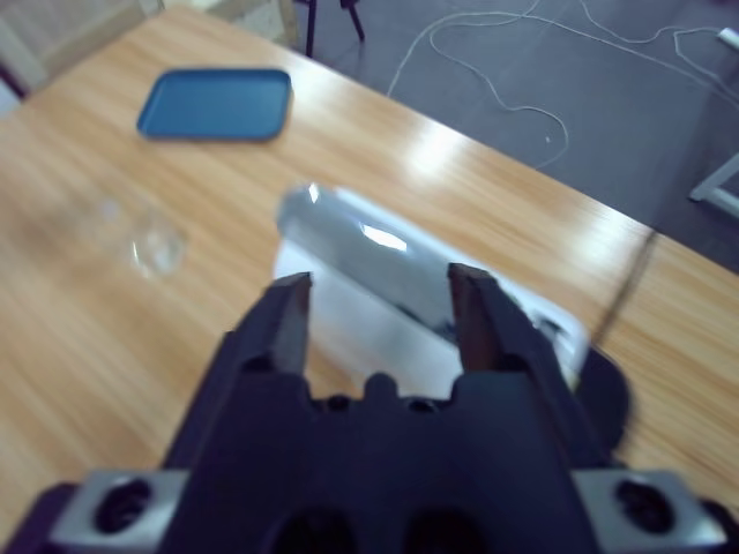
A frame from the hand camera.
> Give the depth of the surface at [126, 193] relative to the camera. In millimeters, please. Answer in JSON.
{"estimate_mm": 505}
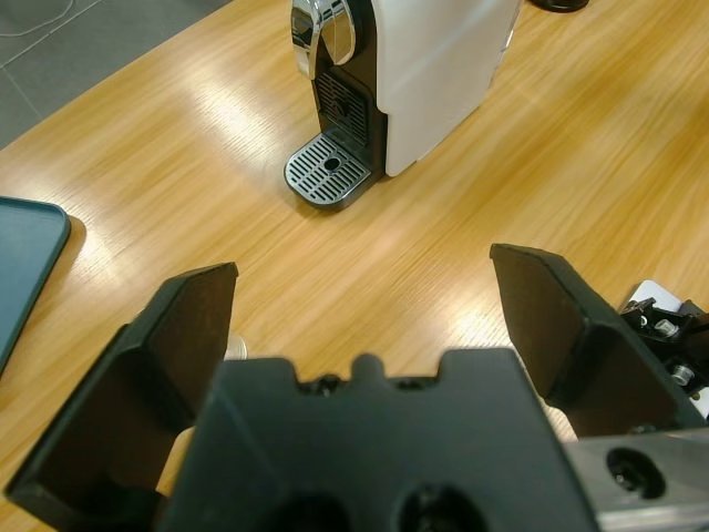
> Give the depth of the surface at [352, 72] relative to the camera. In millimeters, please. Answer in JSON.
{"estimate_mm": 271}
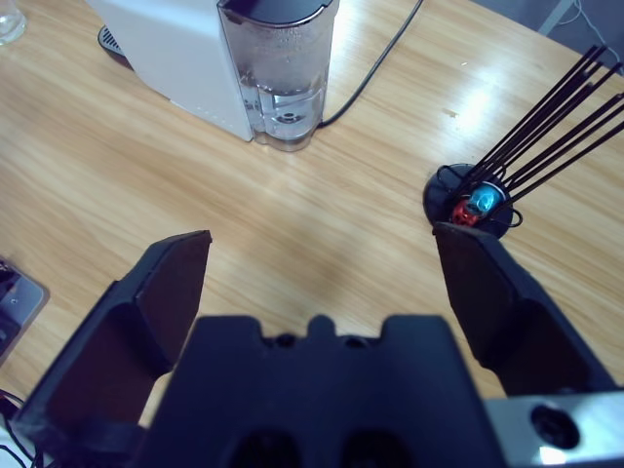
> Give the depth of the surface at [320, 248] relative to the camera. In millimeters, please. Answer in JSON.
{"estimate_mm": 342}
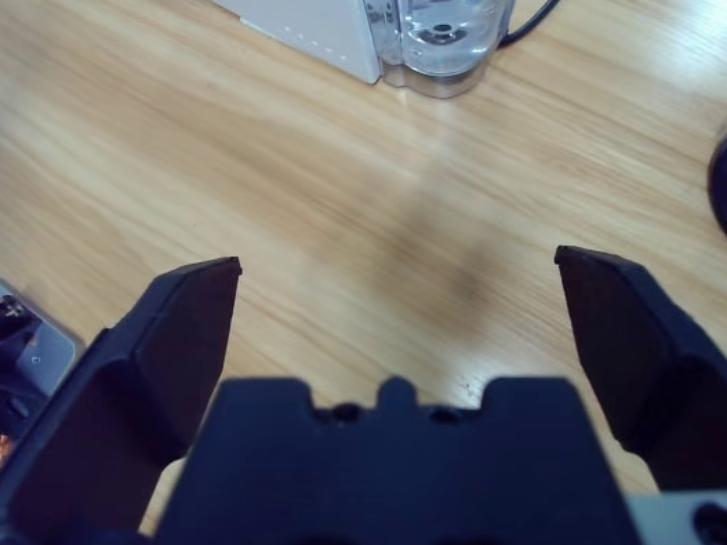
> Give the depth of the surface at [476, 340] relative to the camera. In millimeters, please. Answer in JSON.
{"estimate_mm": 260}
